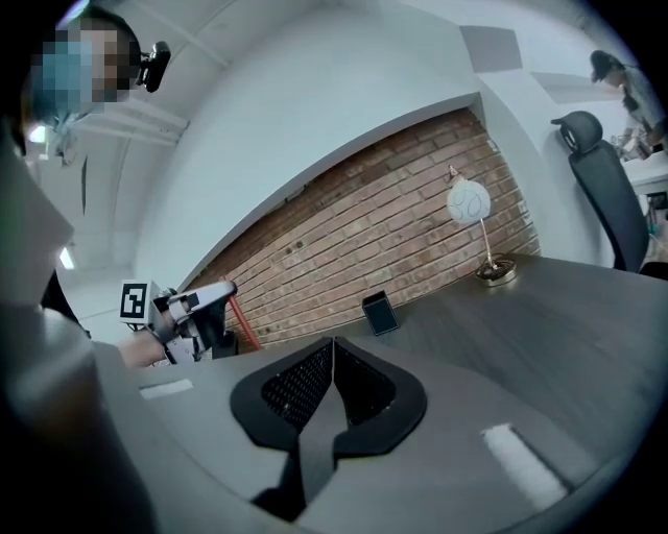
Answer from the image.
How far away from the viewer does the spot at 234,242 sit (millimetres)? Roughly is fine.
about 896 millimeters
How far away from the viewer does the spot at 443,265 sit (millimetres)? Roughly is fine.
about 571 millimeters
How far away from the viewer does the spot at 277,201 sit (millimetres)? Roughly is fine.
about 695 millimeters
